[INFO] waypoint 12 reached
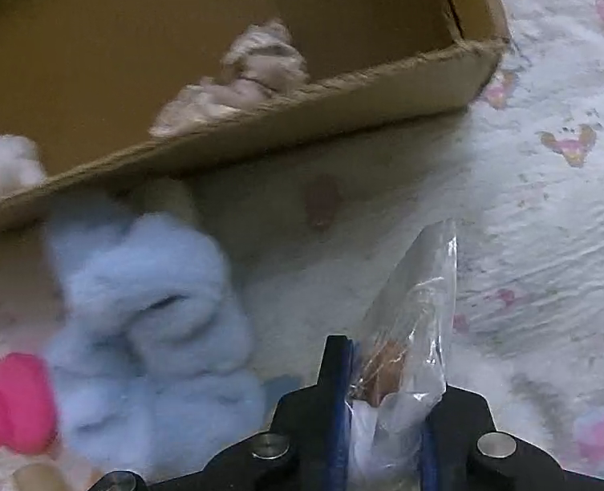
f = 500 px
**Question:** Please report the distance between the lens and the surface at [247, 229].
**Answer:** around 0.184 metres

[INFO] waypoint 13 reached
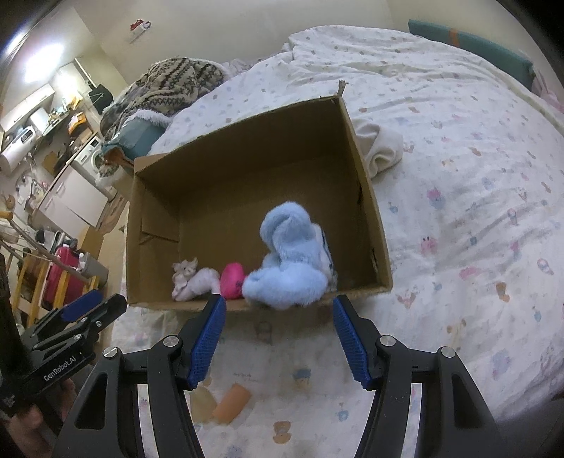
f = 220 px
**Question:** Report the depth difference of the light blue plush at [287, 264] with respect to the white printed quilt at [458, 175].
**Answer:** around -0.065 metres

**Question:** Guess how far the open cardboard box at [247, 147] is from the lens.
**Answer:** around 0.241 metres

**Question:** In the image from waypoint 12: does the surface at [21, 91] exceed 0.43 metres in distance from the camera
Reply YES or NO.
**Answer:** NO

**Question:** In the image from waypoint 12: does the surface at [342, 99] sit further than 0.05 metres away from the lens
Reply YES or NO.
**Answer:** YES

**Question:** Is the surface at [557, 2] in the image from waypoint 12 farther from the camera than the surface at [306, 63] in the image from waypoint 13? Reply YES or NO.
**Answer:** NO

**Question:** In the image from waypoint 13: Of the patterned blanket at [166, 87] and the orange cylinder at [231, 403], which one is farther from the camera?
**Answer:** the patterned blanket

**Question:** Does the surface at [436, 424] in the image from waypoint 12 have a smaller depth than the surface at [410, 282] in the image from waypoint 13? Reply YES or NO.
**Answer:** YES

